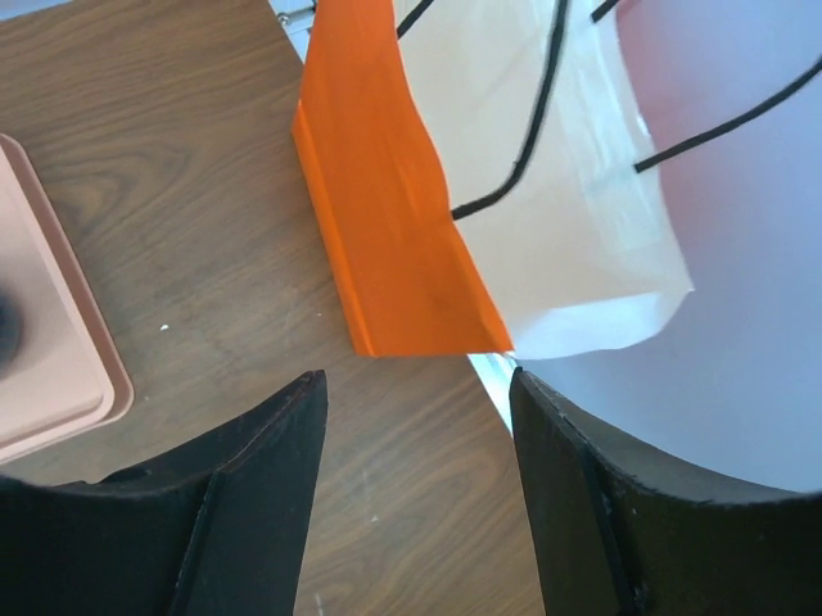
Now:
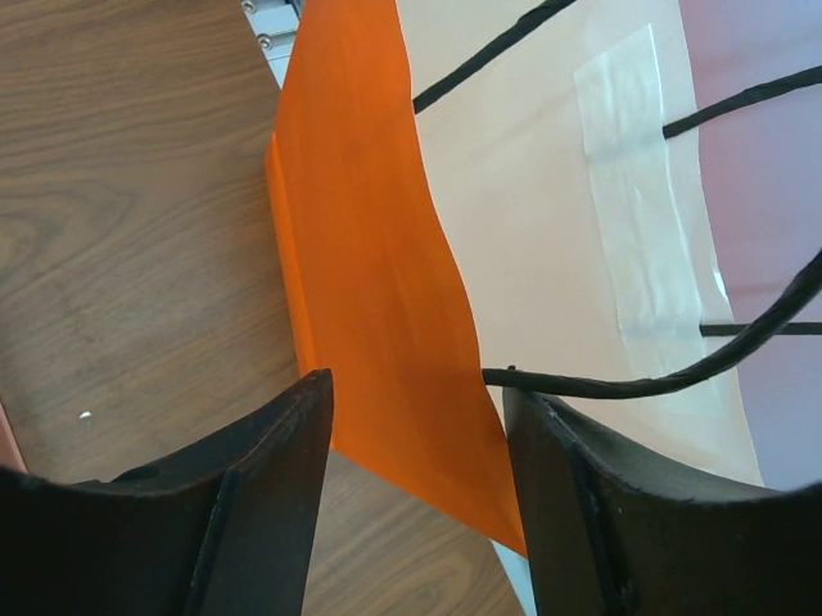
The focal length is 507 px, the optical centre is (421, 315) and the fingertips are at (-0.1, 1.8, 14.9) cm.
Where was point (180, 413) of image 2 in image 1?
[237, 326]
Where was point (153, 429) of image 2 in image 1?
[217, 339]
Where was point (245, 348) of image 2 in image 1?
[287, 272]
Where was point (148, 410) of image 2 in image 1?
[212, 323]
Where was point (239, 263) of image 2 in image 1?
[276, 202]
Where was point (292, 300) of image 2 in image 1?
[325, 233]
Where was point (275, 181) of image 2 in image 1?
[303, 137]
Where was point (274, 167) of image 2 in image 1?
[301, 127]
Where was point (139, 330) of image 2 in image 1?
[201, 259]
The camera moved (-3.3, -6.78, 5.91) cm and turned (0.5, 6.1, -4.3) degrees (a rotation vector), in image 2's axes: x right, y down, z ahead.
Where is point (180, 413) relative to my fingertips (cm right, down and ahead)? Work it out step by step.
Same point in image 1: (237, 326)
Lens distortion: small
Corrected for the turn = (237, 326) rotated by (-0.5, -6.1, 4.3) degrees = (173, 314)
Parallax in y = 314 − 413 = -99 px
Pixels from centre = 314 − 315 = -1 px
Depth = (focal length × move down − pixels from centre × move ahead) ÷ parallax = (507 × (-6.78) − (-1) × 5.91) ÷ (-99) = (-3437.46 − (-5.91)) ÷ (-99) = -3431.55 ÷ (-99) = 34.7 cm
Right of the camera ≈ -16.6 cm
Down from the camera ≈ 6.8 cm
From the fingertips = (right, down, depth) − fingertips = (-16.6, 6.8, 34.7) − (-0.1, 1.8, 14.9) = (-16.5, 5.0, 19.8) cm
Between the fingers? no
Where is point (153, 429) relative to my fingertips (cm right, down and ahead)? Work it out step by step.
Same point in image 1: (217, 339)
Lens distortion: small
Corrected for the turn = (217, 339) rotated by (-0.5, -6.1, 4.3) degrees = (150, 327)
Parallax in y = 327 − 429 = -102 px
Pixels from centre = 327 − 315 = 12 px
Depth = (focal length × move down − pixels from centre × move ahead) ÷ parallax = (507 × (-6.78) − 12 × 5.91) ÷ (-102) = (-3437.46 − 70.92) ÷ (-102) = -3508.38 ÷ (-102) = 34.4 cm
Right of the camera ≈ -18.4 cm
Down from the camera ≈ 7.8 cm
From the fingertips = (right, down, depth) − fingertips = (-18.4, 7.8, 34.4) − (-0.1, 1.8, 14.9) = (-18.3, 6.0, 19.5) cm
Between the fingers? no
